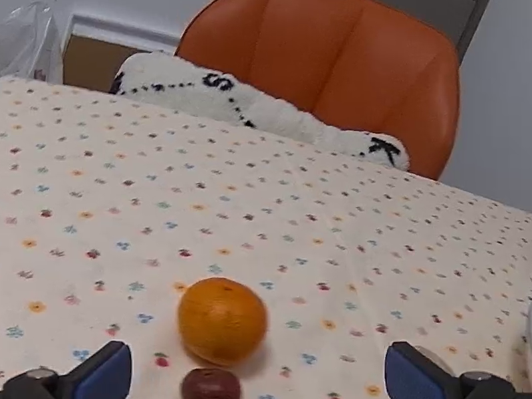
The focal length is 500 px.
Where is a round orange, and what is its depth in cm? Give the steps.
Location: (222, 320)
Edges: (180, 301), (261, 341)
Size in the image = √((261 - 180)² + (341 - 301)²) = 90 px
Physical size ≈ 4.1 cm
Depth = focal length · physical size / size in the image = 500 · 4.1 / 90 = 22.8 cm
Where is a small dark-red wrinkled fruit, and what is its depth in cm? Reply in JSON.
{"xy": [211, 392], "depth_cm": 19.7}
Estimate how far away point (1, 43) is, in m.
1.26
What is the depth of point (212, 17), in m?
0.78
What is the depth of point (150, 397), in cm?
20.7
